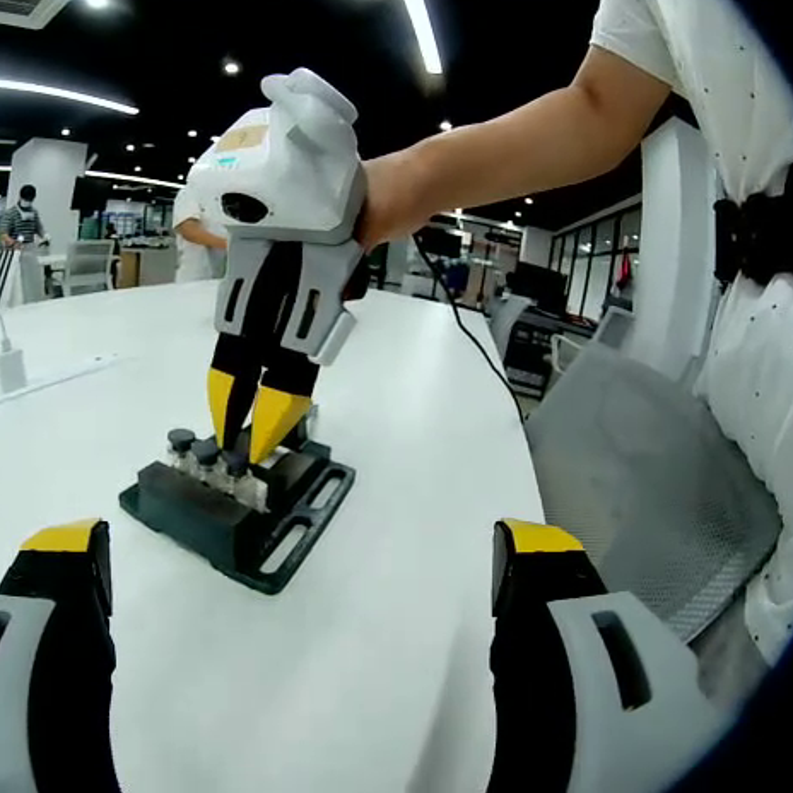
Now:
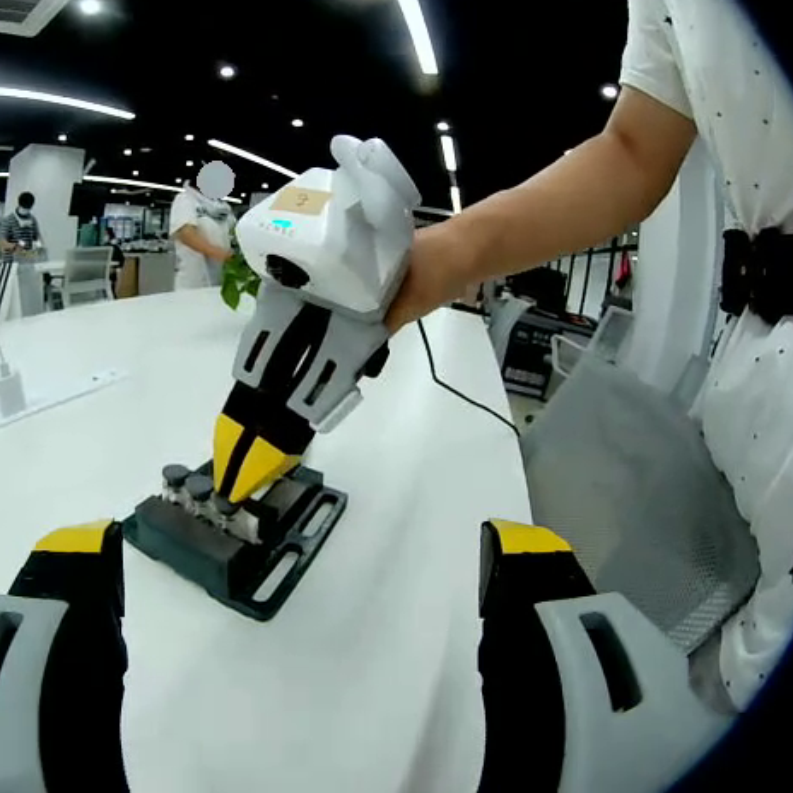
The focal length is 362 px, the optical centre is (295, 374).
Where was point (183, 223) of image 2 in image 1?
[185, 217]
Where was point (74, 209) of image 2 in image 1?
[76, 203]
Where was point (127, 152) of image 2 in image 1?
[130, 148]
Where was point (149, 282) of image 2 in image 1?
[150, 276]
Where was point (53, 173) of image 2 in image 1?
[56, 167]
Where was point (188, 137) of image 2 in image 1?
[191, 133]
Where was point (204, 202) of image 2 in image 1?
hidden
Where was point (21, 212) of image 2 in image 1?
[23, 205]
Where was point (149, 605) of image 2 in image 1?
[150, 580]
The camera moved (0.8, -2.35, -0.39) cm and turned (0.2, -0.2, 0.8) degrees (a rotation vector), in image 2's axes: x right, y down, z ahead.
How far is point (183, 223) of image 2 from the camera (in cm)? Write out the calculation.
In image 1: (185, 217)
Lens distortion: too large to triangulate
Estimated depth ≈ 147.9 cm
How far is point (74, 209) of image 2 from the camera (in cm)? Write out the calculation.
In image 1: (76, 203)
Lens distortion: too large to triangulate
Estimated depth ≈ 306.9 cm
